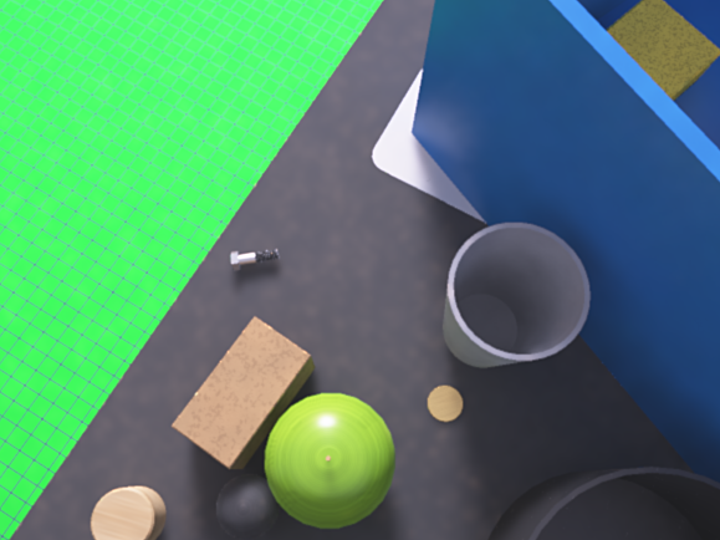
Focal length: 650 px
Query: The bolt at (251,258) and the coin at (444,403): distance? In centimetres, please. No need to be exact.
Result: The distance is about 17 cm.
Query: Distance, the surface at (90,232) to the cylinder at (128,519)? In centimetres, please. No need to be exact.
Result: That's roughly 117 cm.
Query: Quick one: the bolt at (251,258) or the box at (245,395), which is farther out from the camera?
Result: The farther one is the bolt.
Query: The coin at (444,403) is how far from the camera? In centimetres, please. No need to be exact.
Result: The coin at (444,403) sits about 45 cm away.
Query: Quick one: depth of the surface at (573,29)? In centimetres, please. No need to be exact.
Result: Close to 29 cm.
